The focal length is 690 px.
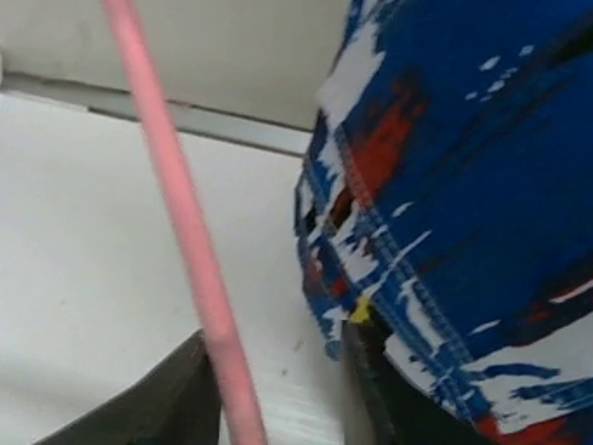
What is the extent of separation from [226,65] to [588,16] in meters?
0.39

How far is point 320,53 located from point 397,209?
276 mm

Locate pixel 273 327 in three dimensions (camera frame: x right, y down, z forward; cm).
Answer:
(-1.6, 7.6, 49.3)

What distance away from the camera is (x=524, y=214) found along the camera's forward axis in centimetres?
20.8

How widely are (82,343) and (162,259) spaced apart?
84 millimetres

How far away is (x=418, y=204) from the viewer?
246mm

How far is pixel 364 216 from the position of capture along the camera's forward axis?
0.28m

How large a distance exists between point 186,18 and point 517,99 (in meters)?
0.36

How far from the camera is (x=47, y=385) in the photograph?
482mm

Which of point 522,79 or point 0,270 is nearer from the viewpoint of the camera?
point 522,79

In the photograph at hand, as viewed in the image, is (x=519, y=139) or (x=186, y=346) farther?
(x=519, y=139)

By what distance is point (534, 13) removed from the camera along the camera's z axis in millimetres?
190

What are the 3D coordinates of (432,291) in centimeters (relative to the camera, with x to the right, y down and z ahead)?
(5.1, 2.6, 25.8)

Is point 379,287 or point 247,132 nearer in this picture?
point 379,287

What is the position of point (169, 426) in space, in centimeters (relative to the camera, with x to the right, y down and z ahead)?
(-1.7, 2.7, 8.9)

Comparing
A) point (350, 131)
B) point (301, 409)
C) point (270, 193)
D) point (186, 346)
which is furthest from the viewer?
point (270, 193)

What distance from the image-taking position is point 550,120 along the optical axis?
192 millimetres

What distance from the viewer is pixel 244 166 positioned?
21.86 inches

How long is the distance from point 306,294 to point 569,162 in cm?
20.5

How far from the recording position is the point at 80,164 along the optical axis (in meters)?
0.56

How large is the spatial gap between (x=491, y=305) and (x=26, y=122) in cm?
46.8

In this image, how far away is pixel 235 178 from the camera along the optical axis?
1.806ft

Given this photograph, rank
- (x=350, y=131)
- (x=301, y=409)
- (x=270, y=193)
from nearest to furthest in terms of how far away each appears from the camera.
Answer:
1. (x=350, y=131)
2. (x=301, y=409)
3. (x=270, y=193)
